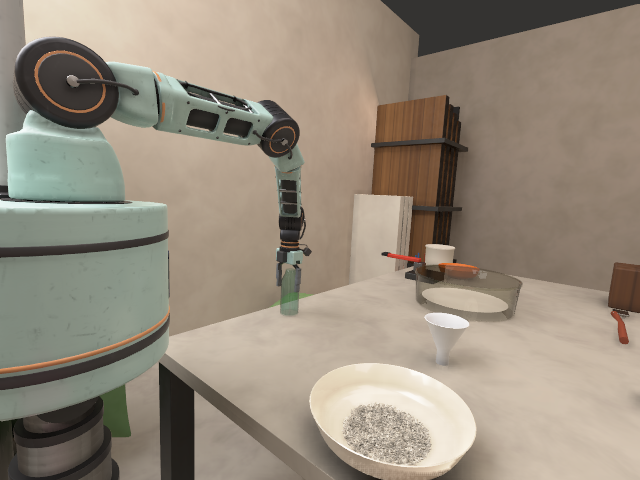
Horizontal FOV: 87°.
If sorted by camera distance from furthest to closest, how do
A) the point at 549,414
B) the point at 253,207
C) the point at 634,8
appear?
the point at 634,8 > the point at 253,207 > the point at 549,414

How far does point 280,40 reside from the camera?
237.7cm

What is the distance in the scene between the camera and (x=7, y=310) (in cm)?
39.0

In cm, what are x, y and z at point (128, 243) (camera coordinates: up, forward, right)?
(-0.5, 47.3, -27.0)

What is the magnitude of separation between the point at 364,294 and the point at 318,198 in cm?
154.8

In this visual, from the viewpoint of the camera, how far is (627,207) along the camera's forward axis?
270.0 cm

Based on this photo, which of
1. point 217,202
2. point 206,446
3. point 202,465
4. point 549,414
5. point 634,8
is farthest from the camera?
point 634,8

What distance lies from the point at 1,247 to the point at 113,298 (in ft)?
0.438

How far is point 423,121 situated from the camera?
3096 millimetres

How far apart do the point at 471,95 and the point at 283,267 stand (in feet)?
8.508

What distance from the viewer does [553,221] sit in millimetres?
3028

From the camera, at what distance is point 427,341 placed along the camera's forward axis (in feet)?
3.352

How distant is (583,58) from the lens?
9.232 feet

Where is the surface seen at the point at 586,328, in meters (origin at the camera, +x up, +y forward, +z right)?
(-0.316, 1.198, 0.952)

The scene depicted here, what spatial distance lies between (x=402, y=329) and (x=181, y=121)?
882 millimetres

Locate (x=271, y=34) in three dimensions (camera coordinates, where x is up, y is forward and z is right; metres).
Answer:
(1.418, 2.313, -0.335)

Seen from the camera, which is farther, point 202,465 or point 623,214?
point 623,214

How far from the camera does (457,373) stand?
2.757ft

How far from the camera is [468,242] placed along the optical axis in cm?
352.3

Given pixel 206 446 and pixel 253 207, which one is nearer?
pixel 206 446

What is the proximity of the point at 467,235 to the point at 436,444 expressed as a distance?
3271 millimetres

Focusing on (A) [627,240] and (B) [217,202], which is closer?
(B) [217,202]

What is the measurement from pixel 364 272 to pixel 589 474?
2.727m
